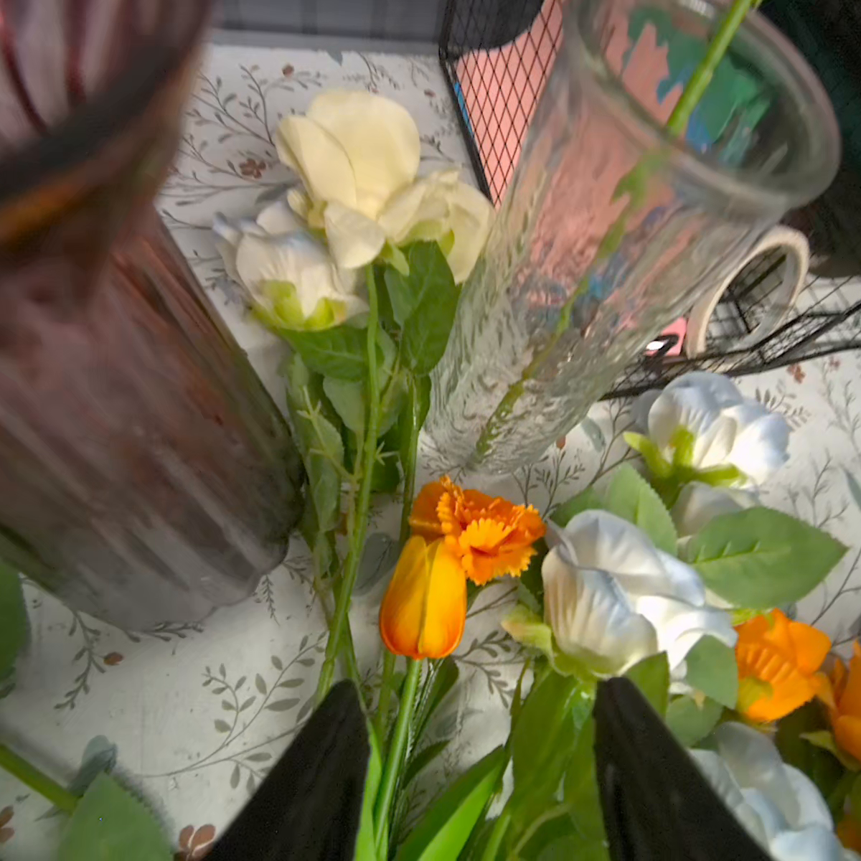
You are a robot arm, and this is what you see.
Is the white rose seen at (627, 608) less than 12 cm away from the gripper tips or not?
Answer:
yes
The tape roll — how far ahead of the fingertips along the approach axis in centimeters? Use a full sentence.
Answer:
The fingertips would draw level with the tape roll after a forward move of 30.7 cm.
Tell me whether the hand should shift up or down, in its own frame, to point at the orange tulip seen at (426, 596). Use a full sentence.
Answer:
In gripper coordinates, pointing straight at the orange tulip seen at (426, 596) requires the gripper to move down.
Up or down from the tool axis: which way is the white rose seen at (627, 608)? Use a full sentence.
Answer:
In the gripper's own frame, the vertical direction toward the white rose seen at (627, 608) is down.
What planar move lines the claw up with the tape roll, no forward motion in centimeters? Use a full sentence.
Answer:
Aiming the tool tip at the tape roll without moving forward requires 20.8 cm right and 0.0 cm up.
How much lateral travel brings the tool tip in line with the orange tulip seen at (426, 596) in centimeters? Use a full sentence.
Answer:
The horizontal offset in the image from the tool tip to the orange tulip seen at (426, 596) is 1.8 cm left.
